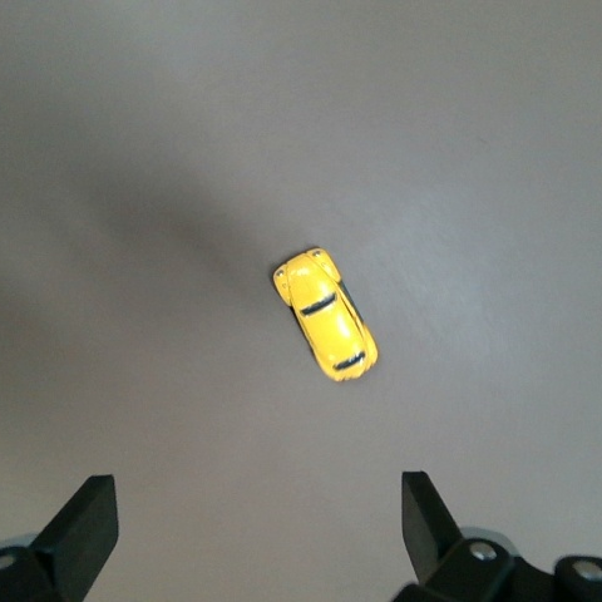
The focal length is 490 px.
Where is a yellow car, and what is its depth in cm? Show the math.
Location: (307, 281)
Edges: (294, 258), (360, 374)
Apparent size = sqrt((360 - 294)^2 + (374 - 258)^2) = 133 px
Real size ≈ 9.9 cm
Distance = focal length * real size / apparent size = 490 * 9.9 / 133 = 36.5 cm
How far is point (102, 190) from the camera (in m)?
0.372
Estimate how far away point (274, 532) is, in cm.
41.4
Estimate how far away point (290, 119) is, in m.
0.358
